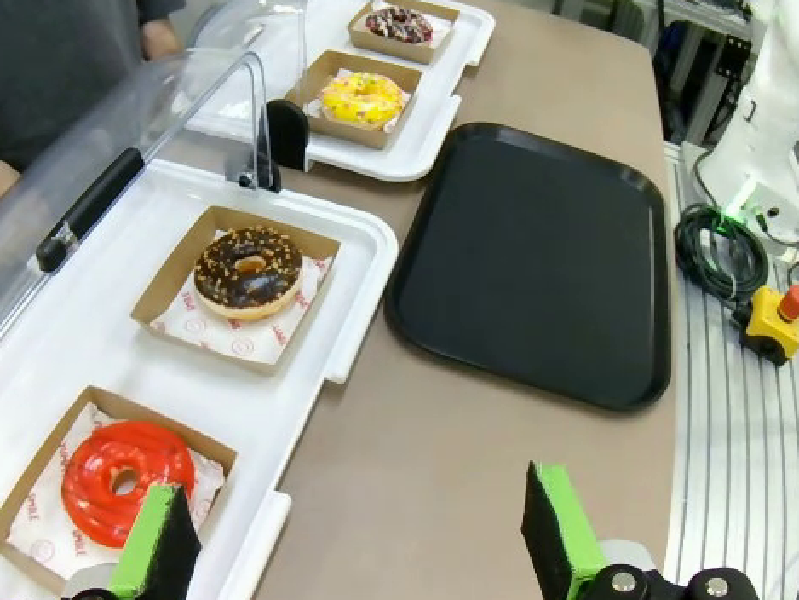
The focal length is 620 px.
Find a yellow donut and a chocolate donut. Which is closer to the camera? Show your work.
Yellow donut: pixel (367, 99), depth: about 67.4 cm
Chocolate donut: pixel (394, 23), depth: about 79.1 cm
Compare the depths: 67.4 < 79.1
Answer: yellow donut
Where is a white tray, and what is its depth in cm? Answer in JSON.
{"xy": [75, 338], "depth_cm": 49.9}
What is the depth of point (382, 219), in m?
0.602
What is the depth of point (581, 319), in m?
0.536
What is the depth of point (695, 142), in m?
1.853
